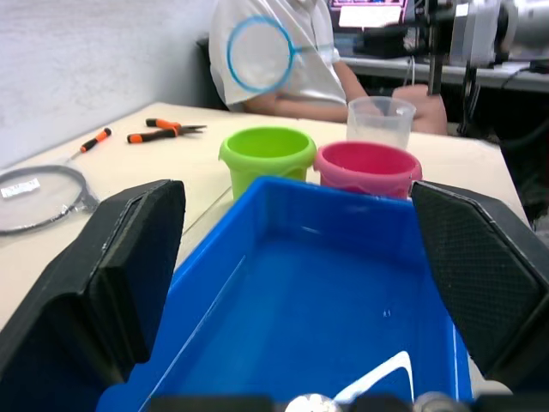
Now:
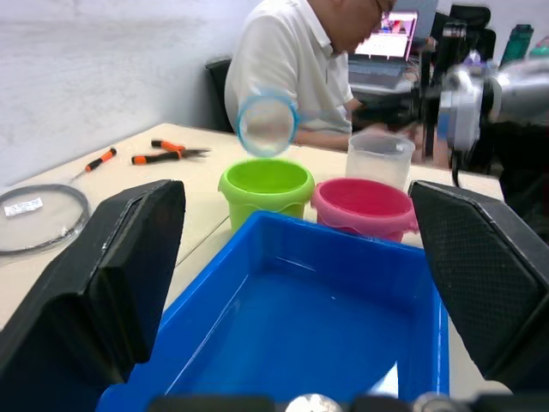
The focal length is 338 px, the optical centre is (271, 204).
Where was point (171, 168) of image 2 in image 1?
[168, 145]
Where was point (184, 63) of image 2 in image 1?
[175, 40]
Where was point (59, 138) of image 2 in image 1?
[52, 119]
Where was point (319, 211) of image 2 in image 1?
[323, 173]
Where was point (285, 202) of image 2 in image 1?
[287, 165]
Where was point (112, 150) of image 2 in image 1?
[107, 130]
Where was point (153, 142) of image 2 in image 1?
[148, 122]
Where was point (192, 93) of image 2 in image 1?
[185, 70]
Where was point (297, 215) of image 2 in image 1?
[300, 178]
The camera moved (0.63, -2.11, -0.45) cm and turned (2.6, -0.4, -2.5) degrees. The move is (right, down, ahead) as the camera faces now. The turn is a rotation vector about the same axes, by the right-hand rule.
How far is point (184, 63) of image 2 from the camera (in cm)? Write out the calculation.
In image 1: (175, 40)
Lens distortion: small
With the camera's turn undone = (175, 40) rotated by (-2.6, 0.4, 2.5) degrees = (186, 55)
Parallax in y = 55 - 63 = -8 px, too small to triangulate
Depth by eye ≈ 88.4 cm
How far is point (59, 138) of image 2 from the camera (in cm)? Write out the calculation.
In image 1: (52, 119)
Lens distortion: small
With the camera's turn undone = (52, 119) rotated by (-2.6, 0.4, 2.5) degrees = (61, 126)
Parallax in y = 126 - 138 = -12 px
Pixels from centre = 126 - 204 = -78 px
Depth = (focal length * move down - pixels from centre * move ahead) / parallax = (338 * (-2.11) - (-78) * (-0.45)) / (-12) = (-713.18 - 35.1) / (-12) = -748.28 / (-12) = 62.4 cm
